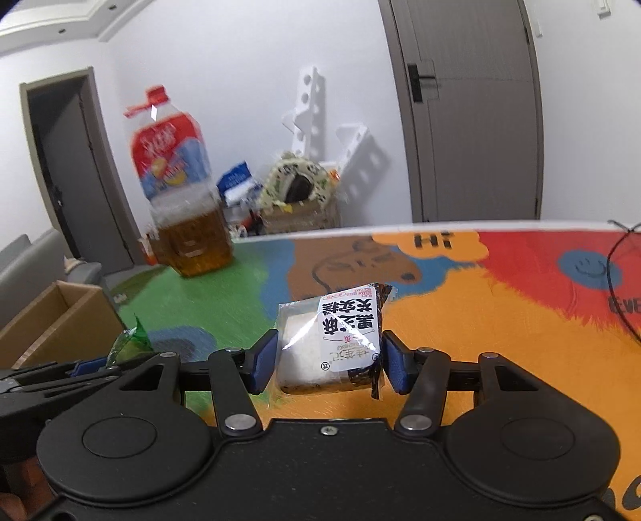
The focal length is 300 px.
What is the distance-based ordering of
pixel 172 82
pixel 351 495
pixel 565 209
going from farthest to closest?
pixel 172 82 > pixel 565 209 > pixel 351 495

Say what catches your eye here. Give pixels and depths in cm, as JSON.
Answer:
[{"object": "counter", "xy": [460, 304], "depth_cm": 26.5}, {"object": "white rice-cake packet", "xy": [332, 341], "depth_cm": 12.8}]

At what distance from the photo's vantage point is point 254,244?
489mm

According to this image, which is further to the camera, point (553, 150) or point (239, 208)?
point (239, 208)

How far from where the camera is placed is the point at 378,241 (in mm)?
410

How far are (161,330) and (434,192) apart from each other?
1696 mm

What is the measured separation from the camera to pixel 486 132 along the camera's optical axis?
141.4cm

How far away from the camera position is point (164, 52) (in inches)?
61.78

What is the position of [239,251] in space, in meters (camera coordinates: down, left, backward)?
(-0.022, 0.147, -0.474)

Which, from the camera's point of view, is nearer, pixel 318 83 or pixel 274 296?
pixel 274 296

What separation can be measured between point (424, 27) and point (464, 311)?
5.543 feet

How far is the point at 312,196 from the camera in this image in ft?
5.312

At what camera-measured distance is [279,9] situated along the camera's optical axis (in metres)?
1.303

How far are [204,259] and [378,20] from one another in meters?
1.654

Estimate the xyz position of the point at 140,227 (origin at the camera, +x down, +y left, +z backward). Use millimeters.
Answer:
(-359, 1783, -2404)

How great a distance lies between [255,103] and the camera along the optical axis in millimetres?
1680

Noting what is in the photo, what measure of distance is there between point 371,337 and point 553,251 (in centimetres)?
32.2

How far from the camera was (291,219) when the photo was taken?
65.61 inches
